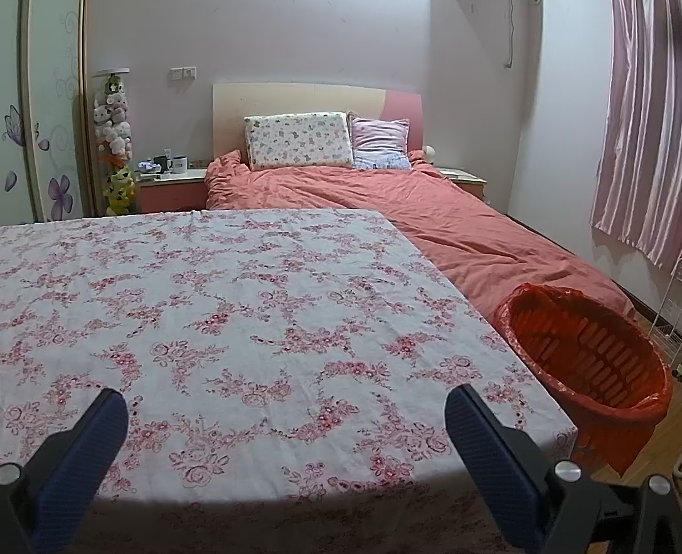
Along the camera's optical axis, how much farther is point (595, 127) than point (411, 389)?
Answer: 202.8 cm.
So how far away from us is the pink floral cloth seen at (140, 317) in this picture?
Answer: 37.1 cm.
Please report how much more distance separates the camera from point (428, 99) than from point (404, 312).
Answer: 229.4 cm.
What's the camera's distance to point (184, 509)?
Answer: 20.0 cm.
